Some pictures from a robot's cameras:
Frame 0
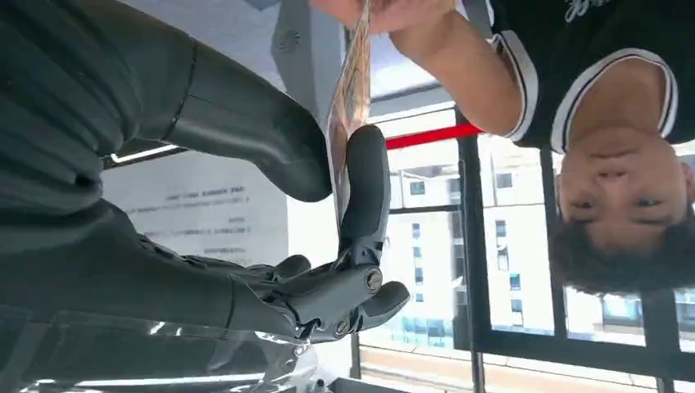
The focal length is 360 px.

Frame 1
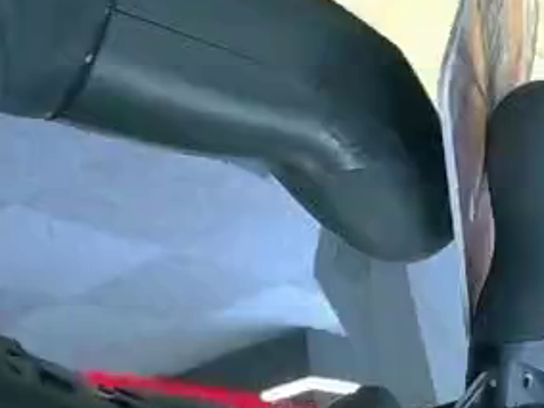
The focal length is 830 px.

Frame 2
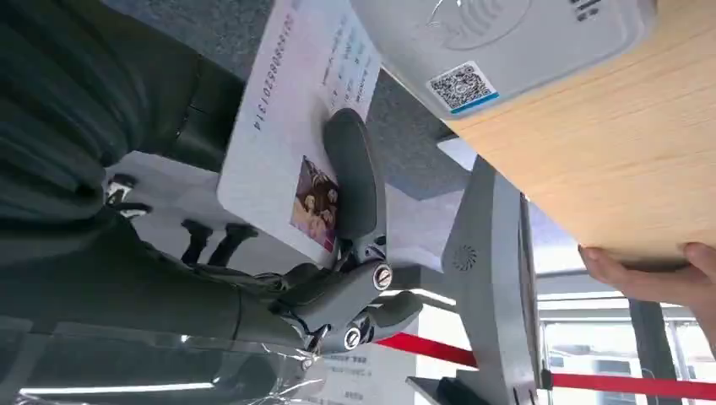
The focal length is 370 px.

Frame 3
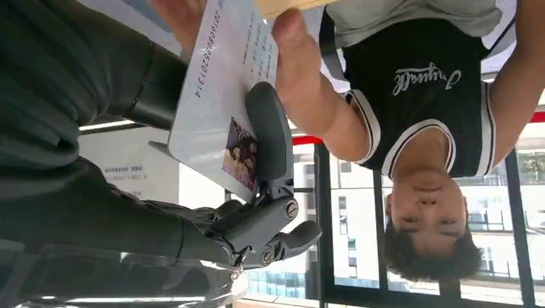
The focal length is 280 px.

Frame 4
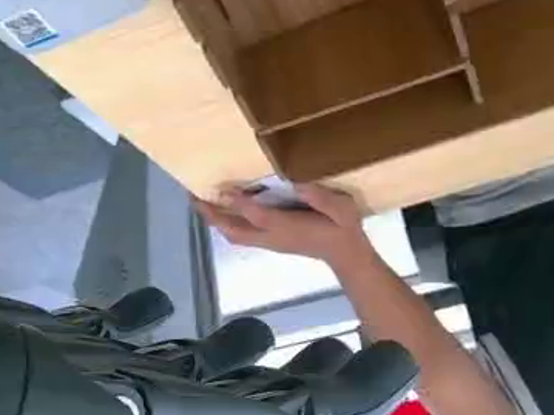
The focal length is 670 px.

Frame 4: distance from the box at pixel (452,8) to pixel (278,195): 1.3ft
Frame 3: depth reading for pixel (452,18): 2.6ft
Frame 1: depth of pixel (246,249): 9.4ft
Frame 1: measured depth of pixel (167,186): 7.9ft
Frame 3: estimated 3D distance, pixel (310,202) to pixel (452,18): 10.5ft
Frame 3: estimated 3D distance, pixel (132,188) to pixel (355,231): 9.4ft
